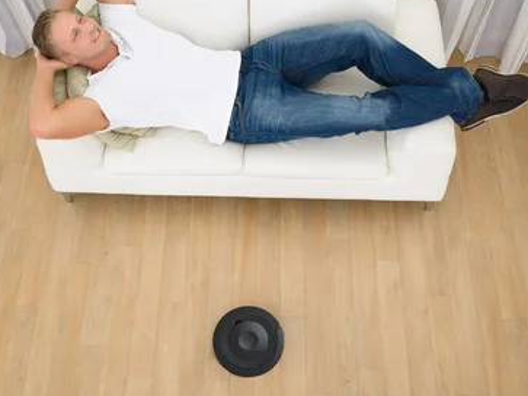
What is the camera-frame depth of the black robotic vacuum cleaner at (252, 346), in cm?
221.5
